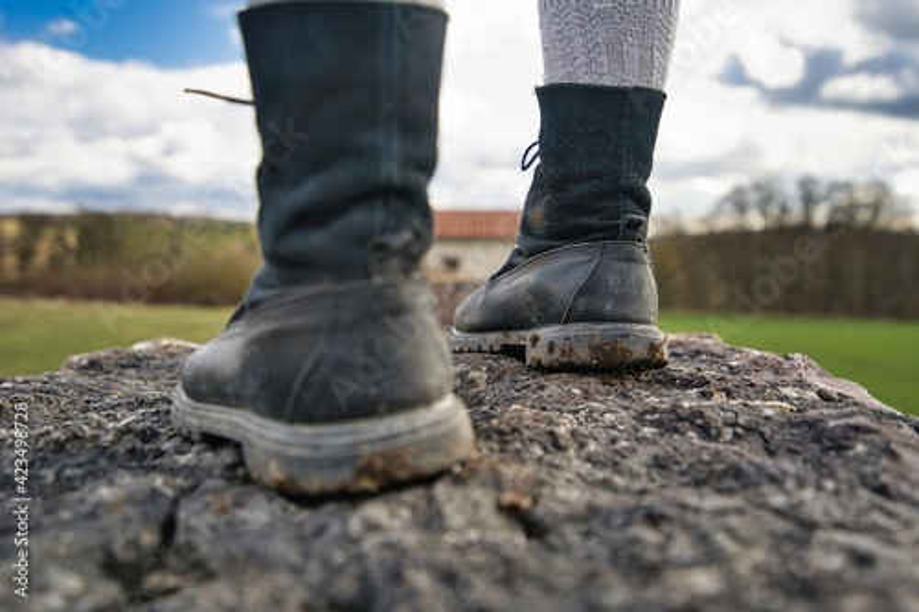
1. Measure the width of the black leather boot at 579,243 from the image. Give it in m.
Maybe 0.100 m.
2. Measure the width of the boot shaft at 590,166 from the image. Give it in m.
Maybe 0.124 m.
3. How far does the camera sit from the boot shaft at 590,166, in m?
Estimated at 0.898 m.
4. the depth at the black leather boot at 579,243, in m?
The depth is 0.922 m.
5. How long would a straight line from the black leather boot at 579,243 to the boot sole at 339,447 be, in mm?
324 mm
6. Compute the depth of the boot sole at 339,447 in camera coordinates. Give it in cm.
Roughly 67.0 cm from the viewpoint.
